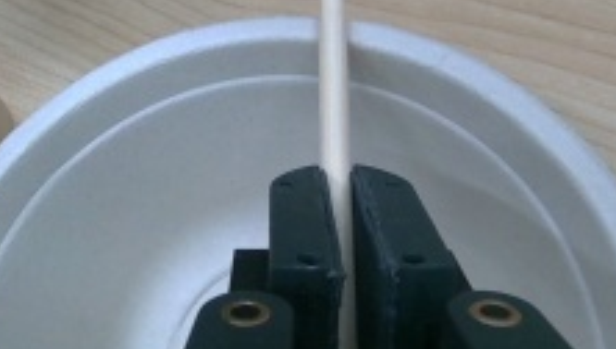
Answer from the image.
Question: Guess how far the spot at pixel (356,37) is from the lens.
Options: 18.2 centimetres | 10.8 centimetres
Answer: 10.8 centimetres

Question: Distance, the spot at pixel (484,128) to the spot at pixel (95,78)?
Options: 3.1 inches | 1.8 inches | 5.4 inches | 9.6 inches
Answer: 3.1 inches

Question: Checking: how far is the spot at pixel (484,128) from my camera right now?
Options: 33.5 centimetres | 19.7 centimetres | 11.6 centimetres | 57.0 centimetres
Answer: 11.6 centimetres

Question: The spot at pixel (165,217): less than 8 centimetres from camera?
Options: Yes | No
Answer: No

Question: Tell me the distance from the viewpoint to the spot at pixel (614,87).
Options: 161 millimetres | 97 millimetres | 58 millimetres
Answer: 161 millimetres

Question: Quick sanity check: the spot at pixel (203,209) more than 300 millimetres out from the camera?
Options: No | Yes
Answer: No

